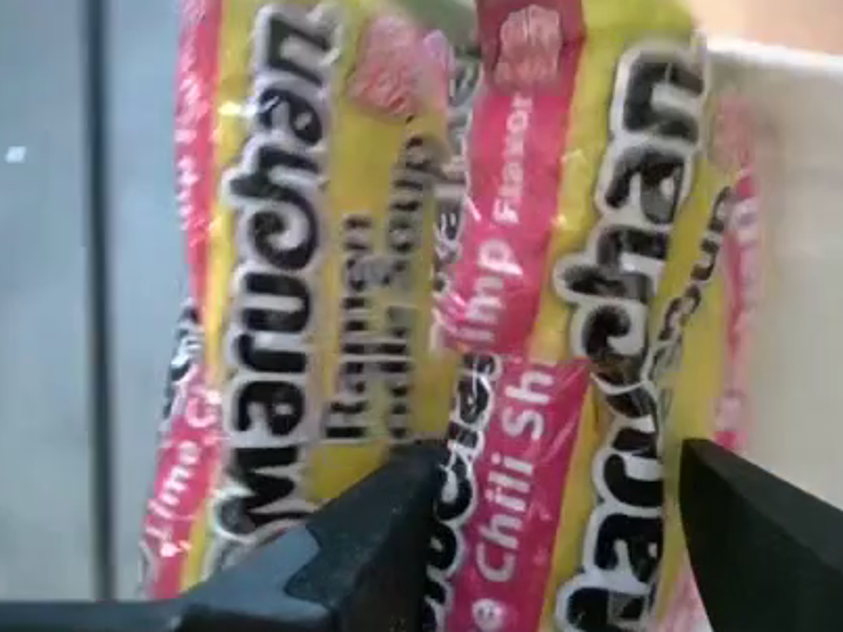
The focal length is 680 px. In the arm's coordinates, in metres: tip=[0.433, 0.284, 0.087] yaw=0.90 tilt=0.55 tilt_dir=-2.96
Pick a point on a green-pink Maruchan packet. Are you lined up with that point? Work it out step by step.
Green-pink Maruchan packet: at (511, 277)
Going straight down, the gripper lands at: (558, 464)
Gap right in the picture: about 0.004 m
Gap up in the picture: about 0.027 m
Picture right, in the arm's axes = (cos(yaw), sin(yaw)) = (cos(0.90), sin(0.90)) = (0.622, 0.783)
Picture up, in the arm's axes = (-sin(yaw), cos(yaw)) = (-0.783, 0.622)
Move = gap right * picture right + gap up * picture up = 0.004 * (0.622, 0.783) + 0.027 * (-0.783, 0.622) = (-0.019, 0.020) m
New position = tip + move = (0.433, 0.284) + (-0.019, 0.020) = (0.414, 0.304) m
Distance to move = sqrt((-0.019)^2 + 0.020^2) = 0.028 m
Lined up (within 0.02 m)? 0.028 >= 0.02, so no
